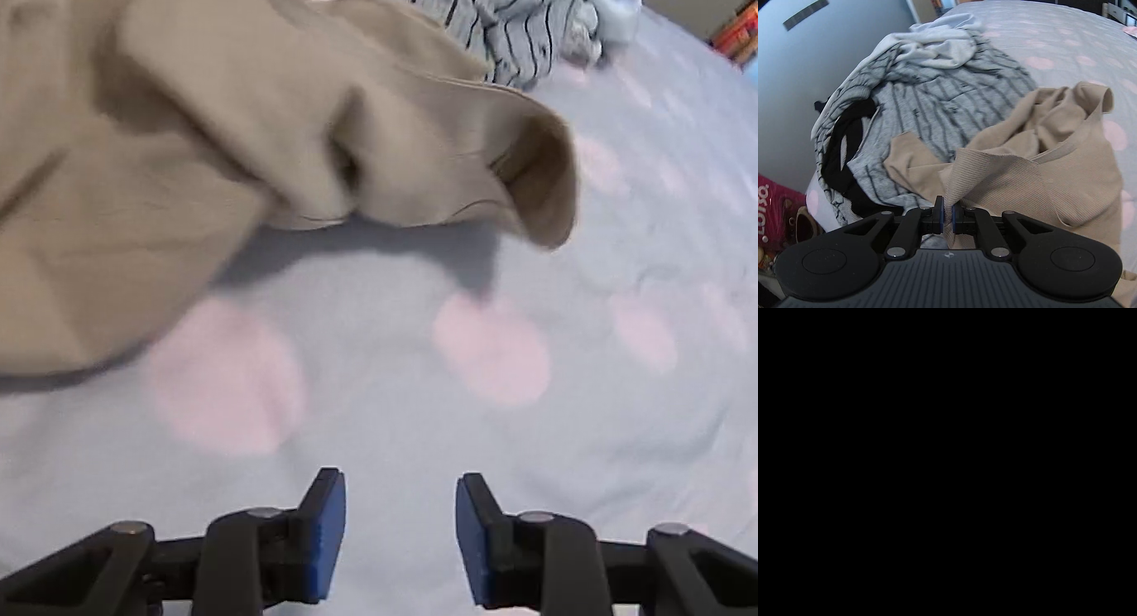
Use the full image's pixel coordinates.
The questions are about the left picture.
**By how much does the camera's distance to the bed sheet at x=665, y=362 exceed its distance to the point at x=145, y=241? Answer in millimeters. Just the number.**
174

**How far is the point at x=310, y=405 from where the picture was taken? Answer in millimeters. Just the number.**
261

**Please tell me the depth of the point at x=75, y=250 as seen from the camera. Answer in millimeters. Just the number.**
222

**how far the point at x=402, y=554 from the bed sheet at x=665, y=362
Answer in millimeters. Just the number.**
261

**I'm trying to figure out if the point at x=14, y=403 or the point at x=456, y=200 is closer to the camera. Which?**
point at x=14, y=403

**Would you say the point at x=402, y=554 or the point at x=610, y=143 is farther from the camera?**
point at x=610, y=143

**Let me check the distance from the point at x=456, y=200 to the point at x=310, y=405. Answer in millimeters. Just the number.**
125

